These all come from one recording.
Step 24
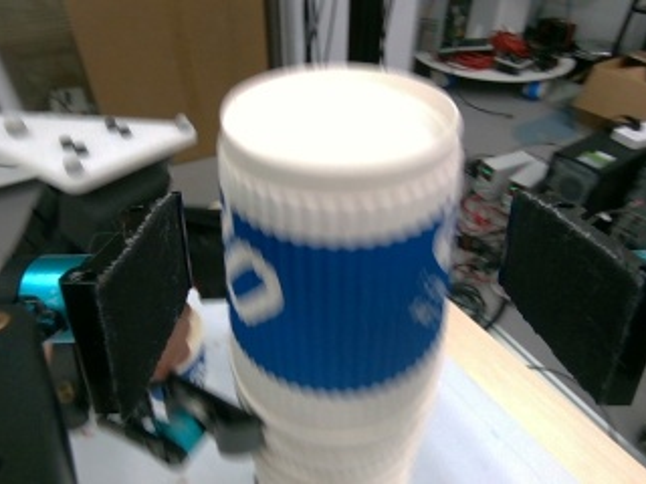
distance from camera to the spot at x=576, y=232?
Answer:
The spot at x=576, y=232 sits about 0.08 meters away.
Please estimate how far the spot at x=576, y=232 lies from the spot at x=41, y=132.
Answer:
About 0.17 meters.
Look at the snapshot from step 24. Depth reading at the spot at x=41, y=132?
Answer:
0.16 meters or so.
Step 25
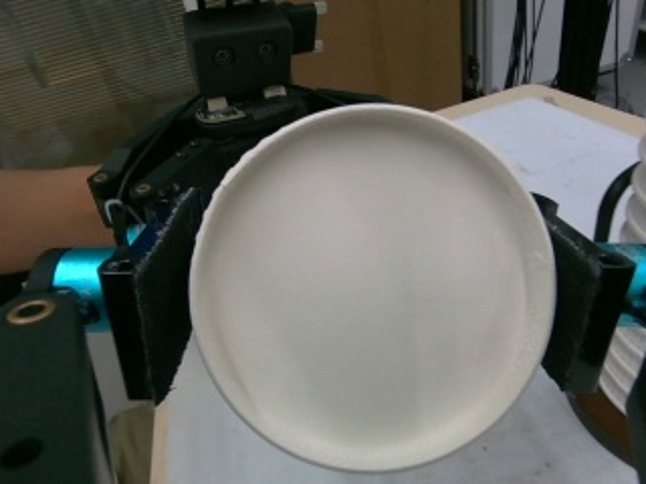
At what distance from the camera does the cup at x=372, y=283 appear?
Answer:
The depth is 0.08 meters.
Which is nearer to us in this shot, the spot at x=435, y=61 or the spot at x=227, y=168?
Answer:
The spot at x=227, y=168 is nearer.
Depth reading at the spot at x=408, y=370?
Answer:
0.08 meters.
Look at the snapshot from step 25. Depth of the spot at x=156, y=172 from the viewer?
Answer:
Approximately 0.16 meters.
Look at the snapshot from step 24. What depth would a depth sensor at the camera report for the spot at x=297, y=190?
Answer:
Somewhere near 0.08 meters.
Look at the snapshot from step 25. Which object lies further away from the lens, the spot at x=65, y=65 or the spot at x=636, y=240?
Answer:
Probably the spot at x=65, y=65.
